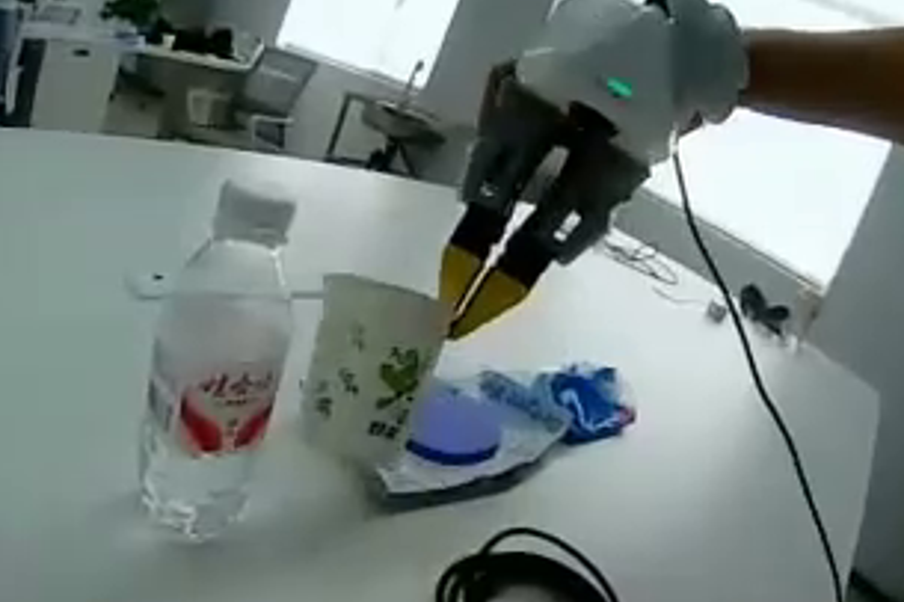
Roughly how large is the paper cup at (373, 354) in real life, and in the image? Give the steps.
Physical size ≈ 8.2 cm
Edges: (348, 458), (391, 285)
Apparent size = √((391 − 348)² + (458 − 285)²) = 178 px
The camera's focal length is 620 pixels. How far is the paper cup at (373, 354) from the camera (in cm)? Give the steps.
Depth = focal length × physical size / apparent size = 620 × 8.2 / 178 = 28.6 cm
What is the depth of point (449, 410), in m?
0.49
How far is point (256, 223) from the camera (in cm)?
23.1
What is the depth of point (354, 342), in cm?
28.0
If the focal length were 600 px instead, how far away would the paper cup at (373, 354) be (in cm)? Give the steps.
Depth = focal length × physical size / apparent size = 600 × 8.2 / 178 = 27.6 cm
